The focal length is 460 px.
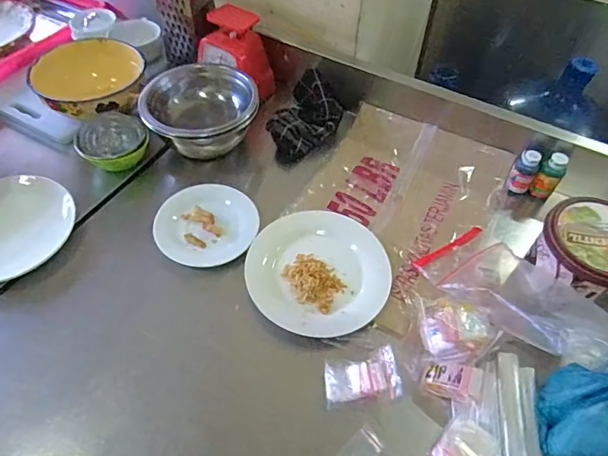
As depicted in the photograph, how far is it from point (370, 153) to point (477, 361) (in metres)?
0.383

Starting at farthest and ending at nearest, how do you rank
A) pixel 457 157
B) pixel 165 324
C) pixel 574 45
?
pixel 574 45 > pixel 457 157 > pixel 165 324

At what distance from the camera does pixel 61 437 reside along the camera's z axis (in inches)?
20.90

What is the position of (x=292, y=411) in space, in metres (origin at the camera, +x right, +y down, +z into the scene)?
(-0.014, 0.218, 0.543)

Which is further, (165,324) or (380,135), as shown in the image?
(380,135)

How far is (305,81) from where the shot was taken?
833 mm

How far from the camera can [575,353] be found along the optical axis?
0.484 meters

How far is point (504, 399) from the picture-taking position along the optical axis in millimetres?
543

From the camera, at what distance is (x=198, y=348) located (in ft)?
1.972

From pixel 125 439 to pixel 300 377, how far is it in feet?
0.705

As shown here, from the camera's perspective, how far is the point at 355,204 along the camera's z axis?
73.1 cm

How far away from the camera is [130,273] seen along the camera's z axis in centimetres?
64.7

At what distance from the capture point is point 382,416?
53.7 centimetres

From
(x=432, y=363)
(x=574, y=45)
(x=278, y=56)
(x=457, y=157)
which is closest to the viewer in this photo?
(x=432, y=363)

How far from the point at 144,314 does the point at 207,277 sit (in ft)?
0.319

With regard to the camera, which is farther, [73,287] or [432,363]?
[73,287]

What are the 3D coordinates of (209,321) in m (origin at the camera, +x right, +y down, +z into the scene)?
(-0.127, 0.127, 0.618)

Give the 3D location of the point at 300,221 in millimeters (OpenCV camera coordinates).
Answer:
(-5, -10, 682)

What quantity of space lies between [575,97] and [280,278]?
771 millimetres

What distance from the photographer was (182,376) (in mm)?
582

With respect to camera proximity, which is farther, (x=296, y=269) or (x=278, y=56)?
(x=278, y=56)

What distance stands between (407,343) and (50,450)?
43.2cm

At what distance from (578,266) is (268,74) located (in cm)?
61.2
